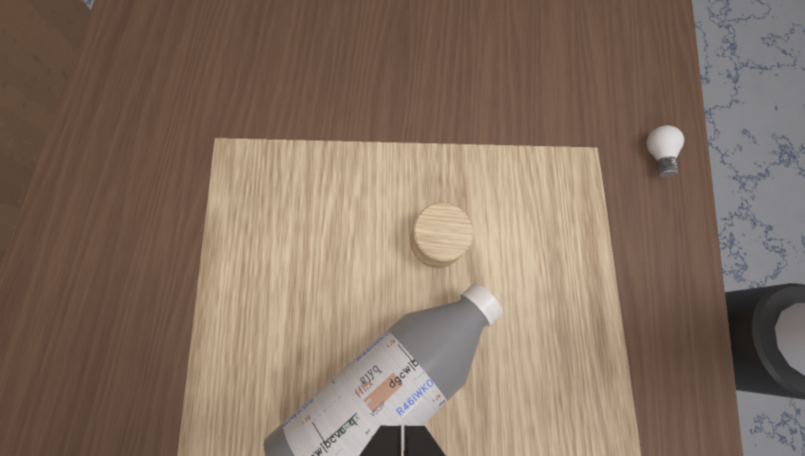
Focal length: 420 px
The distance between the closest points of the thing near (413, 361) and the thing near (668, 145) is 19.6 cm.
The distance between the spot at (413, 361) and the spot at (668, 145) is 28.6 cm.
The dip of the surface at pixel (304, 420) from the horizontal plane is 50°.
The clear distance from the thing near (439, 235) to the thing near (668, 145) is 18.1 cm.
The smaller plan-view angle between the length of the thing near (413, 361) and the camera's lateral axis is 41°.
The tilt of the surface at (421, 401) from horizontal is 29°.
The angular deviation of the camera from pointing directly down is 16°.
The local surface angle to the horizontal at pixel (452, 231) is 0°.
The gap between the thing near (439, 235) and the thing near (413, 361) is 2.1 cm.
